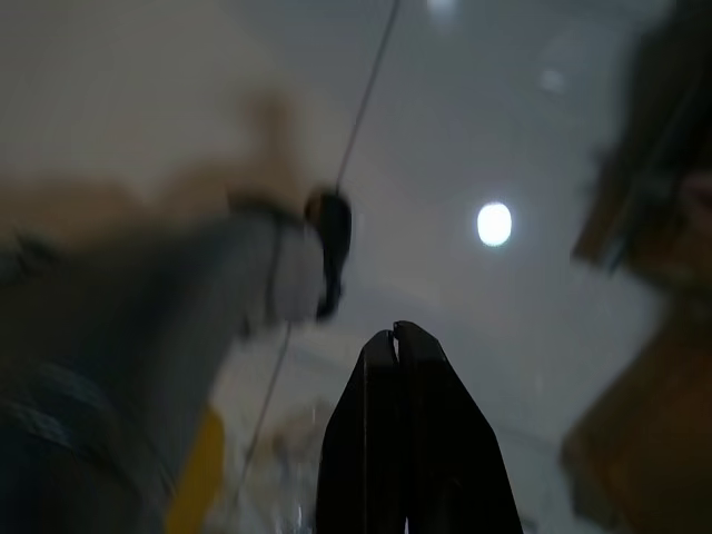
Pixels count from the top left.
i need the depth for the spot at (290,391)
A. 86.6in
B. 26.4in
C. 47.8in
B
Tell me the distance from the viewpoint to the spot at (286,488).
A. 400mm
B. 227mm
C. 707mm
C
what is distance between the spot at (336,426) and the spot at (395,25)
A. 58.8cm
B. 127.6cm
A
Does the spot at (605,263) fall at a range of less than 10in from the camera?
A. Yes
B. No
B
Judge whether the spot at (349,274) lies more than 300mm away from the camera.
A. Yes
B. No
A
